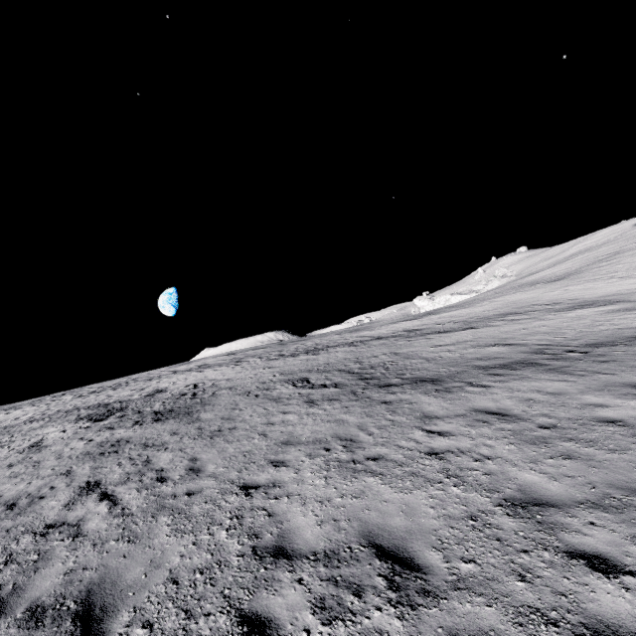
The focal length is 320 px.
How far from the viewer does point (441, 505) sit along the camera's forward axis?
5320 millimetres

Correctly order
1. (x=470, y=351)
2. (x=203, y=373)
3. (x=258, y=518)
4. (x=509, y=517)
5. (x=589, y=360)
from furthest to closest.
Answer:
(x=203, y=373) → (x=470, y=351) → (x=589, y=360) → (x=258, y=518) → (x=509, y=517)

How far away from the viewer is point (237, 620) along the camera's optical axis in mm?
3832

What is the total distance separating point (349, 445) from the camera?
321 inches

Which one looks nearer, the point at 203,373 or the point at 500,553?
the point at 500,553

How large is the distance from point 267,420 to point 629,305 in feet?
81.7

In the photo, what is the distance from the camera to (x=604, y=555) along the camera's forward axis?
3.95 meters

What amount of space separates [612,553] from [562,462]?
7.43ft

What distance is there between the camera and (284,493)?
6.43 meters

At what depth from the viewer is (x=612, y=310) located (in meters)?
20.7

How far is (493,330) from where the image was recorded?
72.8 ft

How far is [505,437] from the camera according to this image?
7281 millimetres

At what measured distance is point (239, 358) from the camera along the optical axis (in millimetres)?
42219

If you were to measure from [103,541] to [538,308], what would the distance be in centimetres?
3195

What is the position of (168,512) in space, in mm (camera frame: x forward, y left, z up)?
(6441, 3029, -3935)

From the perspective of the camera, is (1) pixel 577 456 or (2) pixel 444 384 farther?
(2) pixel 444 384

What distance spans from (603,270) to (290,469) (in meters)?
47.1

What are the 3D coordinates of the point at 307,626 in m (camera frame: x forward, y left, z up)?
(3.62, 0.12, -3.52)

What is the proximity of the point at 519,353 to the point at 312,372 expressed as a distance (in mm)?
10914

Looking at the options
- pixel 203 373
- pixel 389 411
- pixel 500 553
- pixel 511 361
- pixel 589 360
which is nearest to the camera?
pixel 500 553

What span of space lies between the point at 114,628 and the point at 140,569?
978mm

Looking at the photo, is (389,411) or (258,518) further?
(389,411)

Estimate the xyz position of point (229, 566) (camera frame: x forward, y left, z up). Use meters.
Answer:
(4.71, 1.32, -3.69)
